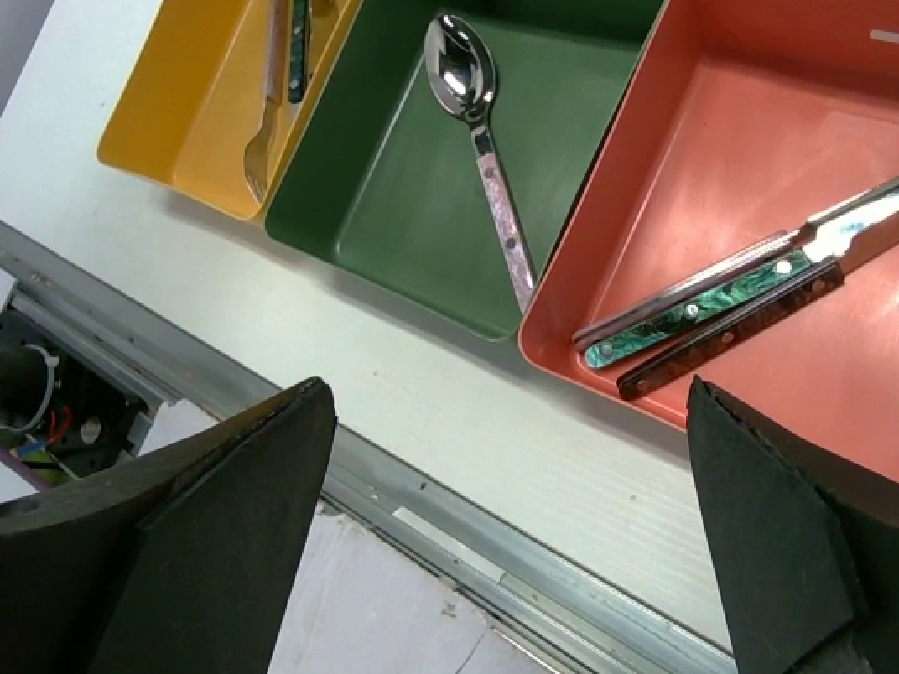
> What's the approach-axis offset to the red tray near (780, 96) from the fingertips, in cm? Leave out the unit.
21
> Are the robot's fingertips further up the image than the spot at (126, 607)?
yes
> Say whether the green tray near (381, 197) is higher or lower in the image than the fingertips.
higher
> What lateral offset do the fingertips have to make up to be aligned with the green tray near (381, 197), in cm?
10 to the left
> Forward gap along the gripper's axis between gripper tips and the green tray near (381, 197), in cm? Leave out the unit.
24
